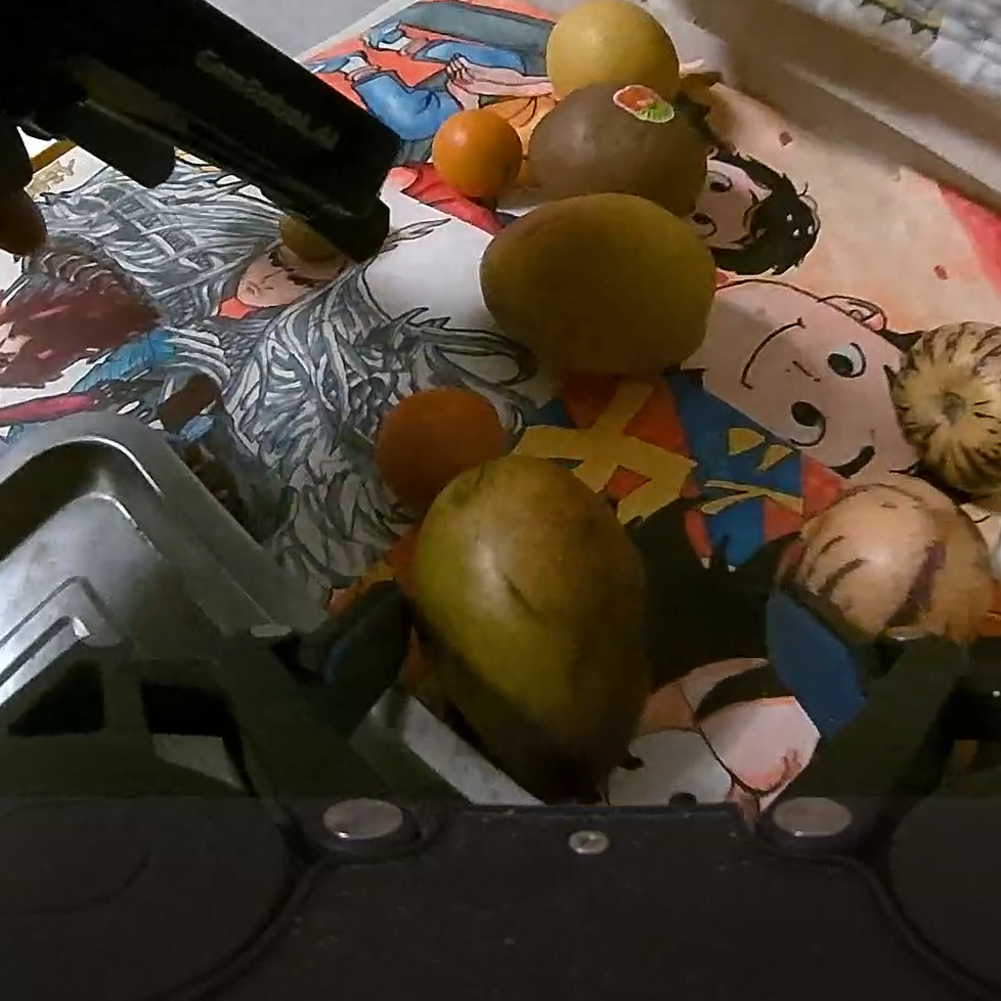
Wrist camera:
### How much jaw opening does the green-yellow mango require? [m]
0.047

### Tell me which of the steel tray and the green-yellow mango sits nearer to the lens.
green-yellow mango

